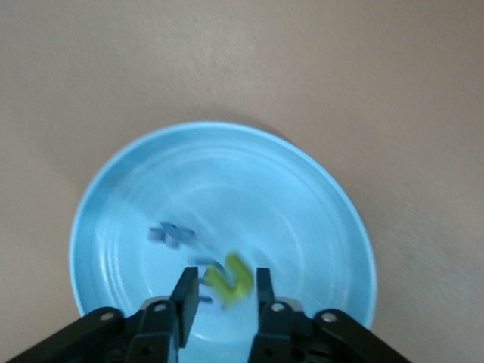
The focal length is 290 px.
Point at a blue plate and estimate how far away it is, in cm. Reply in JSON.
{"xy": [231, 183], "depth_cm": 19.4}
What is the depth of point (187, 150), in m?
0.188
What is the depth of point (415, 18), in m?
0.172
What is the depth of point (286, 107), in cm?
19.0
